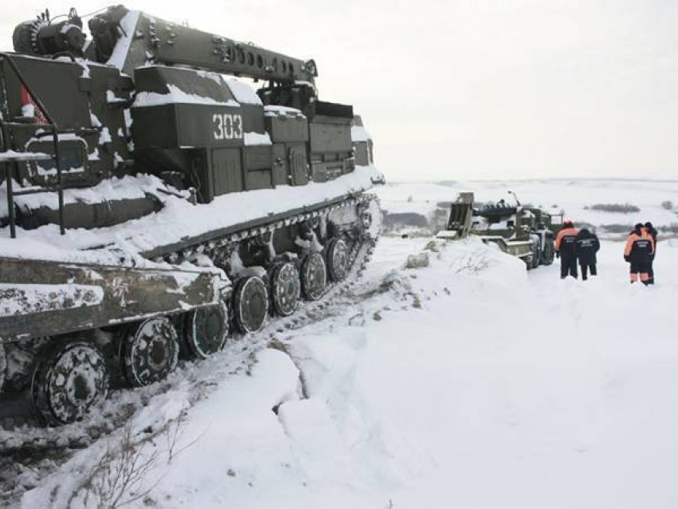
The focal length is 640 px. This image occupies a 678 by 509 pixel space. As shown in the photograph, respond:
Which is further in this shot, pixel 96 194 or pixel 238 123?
pixel 238 123

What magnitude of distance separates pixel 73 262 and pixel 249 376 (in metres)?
1.89

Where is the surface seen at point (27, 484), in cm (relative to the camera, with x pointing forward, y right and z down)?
(460, -223, 165)

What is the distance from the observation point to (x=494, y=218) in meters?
18.8

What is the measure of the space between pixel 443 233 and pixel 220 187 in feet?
29.9

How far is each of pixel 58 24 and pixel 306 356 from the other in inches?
190

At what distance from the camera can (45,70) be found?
6.74 metres

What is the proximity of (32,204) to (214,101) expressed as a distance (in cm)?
304

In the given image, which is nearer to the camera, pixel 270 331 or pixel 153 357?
pixel 153 357

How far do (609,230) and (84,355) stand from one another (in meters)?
49.7

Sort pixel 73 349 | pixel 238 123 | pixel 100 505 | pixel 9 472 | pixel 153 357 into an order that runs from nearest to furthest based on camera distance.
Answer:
pixel 100 505 < pixel 9 472 < pixel 73 349 < pixel 153 357 < pixel 238 123

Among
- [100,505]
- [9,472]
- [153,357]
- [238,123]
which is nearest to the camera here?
[100,505]

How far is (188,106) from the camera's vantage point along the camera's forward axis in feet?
25.3

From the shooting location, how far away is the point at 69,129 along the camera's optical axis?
6.79 meters

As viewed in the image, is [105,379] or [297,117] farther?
[297,117]

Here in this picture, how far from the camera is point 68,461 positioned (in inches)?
197

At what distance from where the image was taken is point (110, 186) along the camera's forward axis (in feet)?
23.7

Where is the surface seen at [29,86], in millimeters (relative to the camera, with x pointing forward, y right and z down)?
(6168, -2974, -1612)

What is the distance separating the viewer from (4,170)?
6191 mm

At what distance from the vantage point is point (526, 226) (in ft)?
59.7

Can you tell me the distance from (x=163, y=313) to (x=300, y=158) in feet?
16.4

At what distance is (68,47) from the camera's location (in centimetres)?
752

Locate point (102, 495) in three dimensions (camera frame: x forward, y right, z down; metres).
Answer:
(3.89, -1.43, 1.46)
